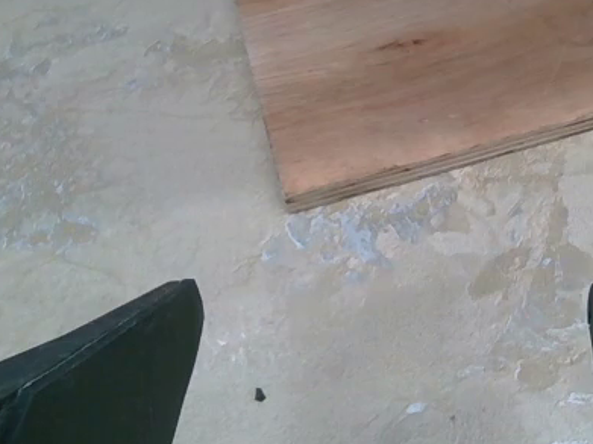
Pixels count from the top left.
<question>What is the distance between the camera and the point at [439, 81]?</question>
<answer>Along the camera's viewing axis, the point at [439, 81] is 0.265 m out.</answer>
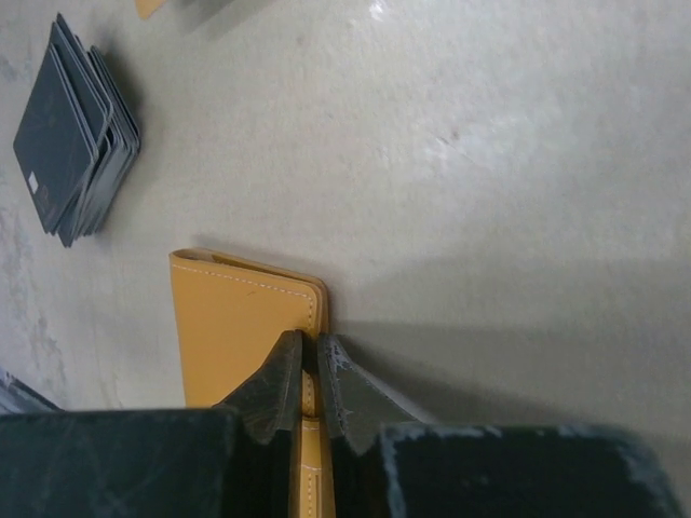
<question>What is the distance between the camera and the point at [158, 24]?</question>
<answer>Along the camera's viewing axis, the point at [158, 24] is 0.177 m out.</answer>
